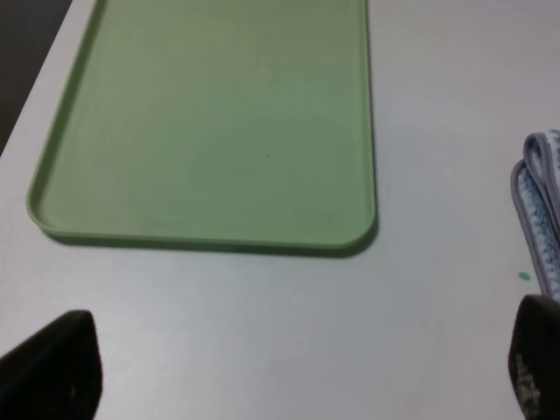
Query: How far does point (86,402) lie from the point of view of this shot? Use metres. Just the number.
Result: 0.103
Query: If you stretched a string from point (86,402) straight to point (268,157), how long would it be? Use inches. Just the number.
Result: 13.8
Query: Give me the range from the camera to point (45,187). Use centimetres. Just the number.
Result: 42.4
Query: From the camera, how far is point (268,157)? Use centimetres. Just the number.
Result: 44.3
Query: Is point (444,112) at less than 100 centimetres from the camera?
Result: yes
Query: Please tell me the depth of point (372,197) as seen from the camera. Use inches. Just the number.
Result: 16.2
